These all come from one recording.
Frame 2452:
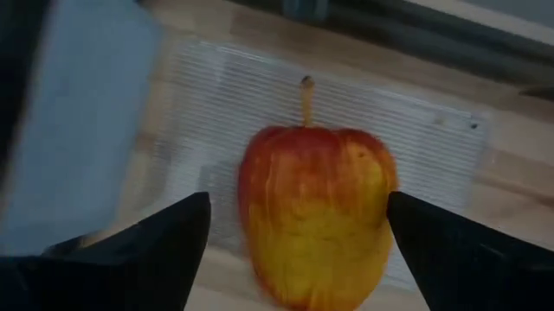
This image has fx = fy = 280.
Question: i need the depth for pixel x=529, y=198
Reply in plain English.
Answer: I'd estimate 0.171 metres.

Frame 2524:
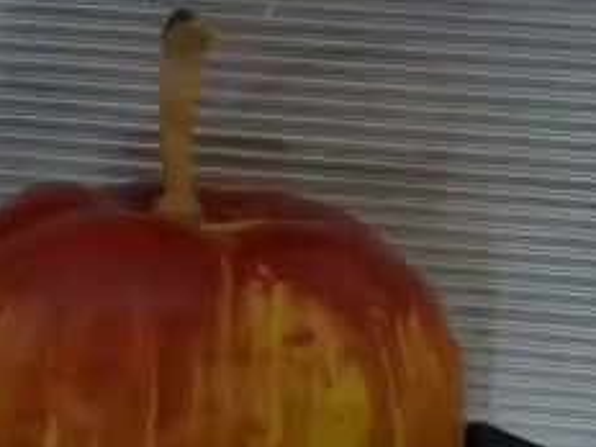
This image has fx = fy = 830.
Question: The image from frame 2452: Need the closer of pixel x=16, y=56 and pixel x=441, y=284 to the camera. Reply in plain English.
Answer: Pixel x=441, y=284, it seems.

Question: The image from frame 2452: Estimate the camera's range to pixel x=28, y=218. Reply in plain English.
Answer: Roughly 0.147 metres from the viewpoint.

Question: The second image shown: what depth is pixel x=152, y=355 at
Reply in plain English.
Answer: 0.078 metres from the camera.

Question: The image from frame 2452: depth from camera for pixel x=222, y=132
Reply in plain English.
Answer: Close to 0.168 metres.

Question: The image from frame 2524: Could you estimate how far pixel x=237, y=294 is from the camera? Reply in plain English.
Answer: Approximately 0.082 metres.

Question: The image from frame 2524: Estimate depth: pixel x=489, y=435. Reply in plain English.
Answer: 0.106 metres or so.

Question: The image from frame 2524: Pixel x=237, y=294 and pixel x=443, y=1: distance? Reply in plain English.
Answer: My estimate is 0.084 metres.

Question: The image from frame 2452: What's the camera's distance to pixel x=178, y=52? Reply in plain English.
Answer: About 0.166 metres from the camera.

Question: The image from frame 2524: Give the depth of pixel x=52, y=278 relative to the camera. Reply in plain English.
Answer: It's roughly 0.081 metres from the lens.

